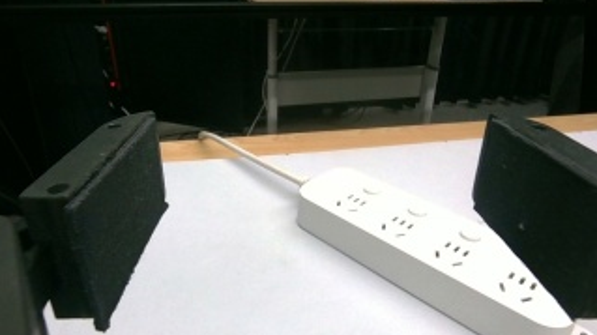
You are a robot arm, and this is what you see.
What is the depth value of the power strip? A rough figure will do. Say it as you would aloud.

Two hundred sixty-four millimetres.

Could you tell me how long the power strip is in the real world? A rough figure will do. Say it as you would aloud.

Two hundred one millimetres.

